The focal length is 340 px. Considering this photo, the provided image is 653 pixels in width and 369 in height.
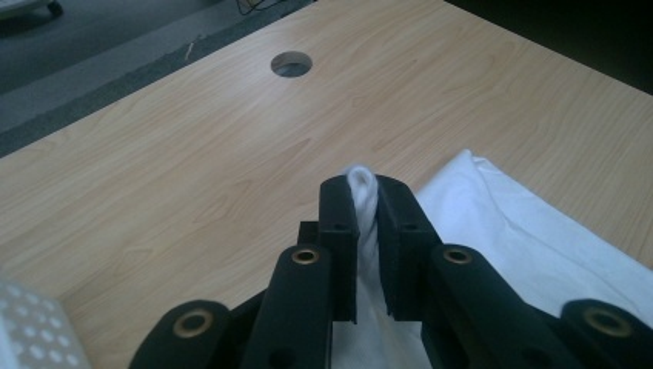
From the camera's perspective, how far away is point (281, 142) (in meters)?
0.33

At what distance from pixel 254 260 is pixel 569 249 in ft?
0.82

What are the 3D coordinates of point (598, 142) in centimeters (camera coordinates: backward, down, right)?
(-32.8, -4.2, 26.8)

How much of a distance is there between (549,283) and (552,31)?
349 mm

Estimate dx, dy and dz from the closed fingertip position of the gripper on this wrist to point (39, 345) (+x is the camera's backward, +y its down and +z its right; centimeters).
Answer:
(-6.7, 8.0, -16.6)

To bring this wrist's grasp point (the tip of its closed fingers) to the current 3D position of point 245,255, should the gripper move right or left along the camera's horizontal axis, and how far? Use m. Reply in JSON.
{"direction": "left", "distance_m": 0.074}

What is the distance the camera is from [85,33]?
1.44 metres

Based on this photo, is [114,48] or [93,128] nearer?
[93,128]

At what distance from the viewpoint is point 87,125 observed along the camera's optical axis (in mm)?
344

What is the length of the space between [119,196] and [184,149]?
7.0cm

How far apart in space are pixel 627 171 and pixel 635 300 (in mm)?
129

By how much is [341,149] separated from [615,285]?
24.3cm

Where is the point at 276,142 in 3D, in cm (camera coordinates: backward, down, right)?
(-33.0, -4.2, -5.0)

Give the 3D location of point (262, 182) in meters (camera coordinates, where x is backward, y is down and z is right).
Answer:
(-0.304, -0.002, -0.059)

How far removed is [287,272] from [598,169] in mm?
358

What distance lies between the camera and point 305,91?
370 millimetres

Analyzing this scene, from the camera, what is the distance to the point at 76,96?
1.22 meters

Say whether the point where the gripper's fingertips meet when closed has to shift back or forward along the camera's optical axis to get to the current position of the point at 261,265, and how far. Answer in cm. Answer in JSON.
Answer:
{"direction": "forward", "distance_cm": 14.7}

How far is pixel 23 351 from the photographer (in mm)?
164

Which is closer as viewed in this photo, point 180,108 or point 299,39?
point 180,108

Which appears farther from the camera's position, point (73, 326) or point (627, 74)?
point (627, 74)

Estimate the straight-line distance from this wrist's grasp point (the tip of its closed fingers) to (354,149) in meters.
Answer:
0.21

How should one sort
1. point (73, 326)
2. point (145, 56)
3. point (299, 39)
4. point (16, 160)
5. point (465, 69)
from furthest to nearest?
point (145, 56) → point (299, 39) → point (465, 69) → point (16, 160) → point (73, 326)

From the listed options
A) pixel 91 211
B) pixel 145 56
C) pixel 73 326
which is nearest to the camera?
pixel 73 326

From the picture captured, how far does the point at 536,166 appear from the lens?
0.31 meters

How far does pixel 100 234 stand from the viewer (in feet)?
0.91

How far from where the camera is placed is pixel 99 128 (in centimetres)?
34.1
